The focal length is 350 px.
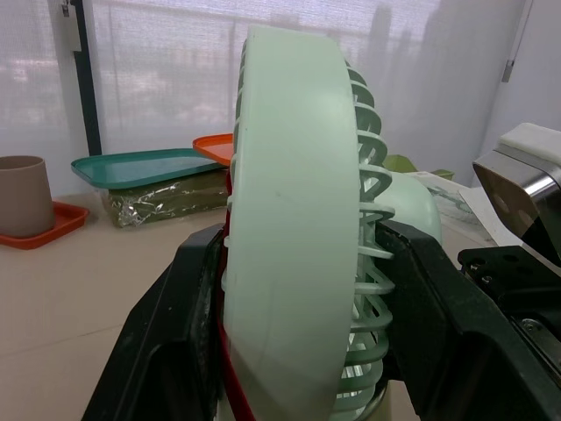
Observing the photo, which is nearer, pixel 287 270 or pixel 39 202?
pixel 287 270

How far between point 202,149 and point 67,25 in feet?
1.133

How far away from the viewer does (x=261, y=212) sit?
6.5 cm

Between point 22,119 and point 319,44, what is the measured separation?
0.736 meters

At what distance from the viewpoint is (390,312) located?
0.257 feet

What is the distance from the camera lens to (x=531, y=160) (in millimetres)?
112

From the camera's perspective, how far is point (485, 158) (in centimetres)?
13.2

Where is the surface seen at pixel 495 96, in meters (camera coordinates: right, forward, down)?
(0.743, 1.180, -0.389)

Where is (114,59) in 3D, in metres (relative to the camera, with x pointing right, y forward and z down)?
(-0.328, 0.662, -0.292)

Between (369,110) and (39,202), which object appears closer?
(369,110)

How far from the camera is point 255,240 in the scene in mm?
64

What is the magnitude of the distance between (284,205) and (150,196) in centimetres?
47.5

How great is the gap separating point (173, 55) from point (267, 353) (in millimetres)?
766

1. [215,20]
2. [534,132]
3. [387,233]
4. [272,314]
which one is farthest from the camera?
[215,20]

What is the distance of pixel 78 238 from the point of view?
47.1 cm

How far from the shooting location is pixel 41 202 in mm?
450

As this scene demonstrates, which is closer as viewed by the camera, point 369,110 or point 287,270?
point 287,270

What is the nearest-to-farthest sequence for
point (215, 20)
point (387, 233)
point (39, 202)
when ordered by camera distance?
1. point (387, 233)
2. point (39, 202)
3. point (215, 20)

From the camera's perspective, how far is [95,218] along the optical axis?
531 millimetres

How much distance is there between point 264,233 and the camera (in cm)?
6.5

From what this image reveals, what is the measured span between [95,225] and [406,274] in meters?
0.534

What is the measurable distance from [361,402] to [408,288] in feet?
0.104

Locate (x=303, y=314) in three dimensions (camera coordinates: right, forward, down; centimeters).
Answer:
(0.4, 6.3, 1.9)
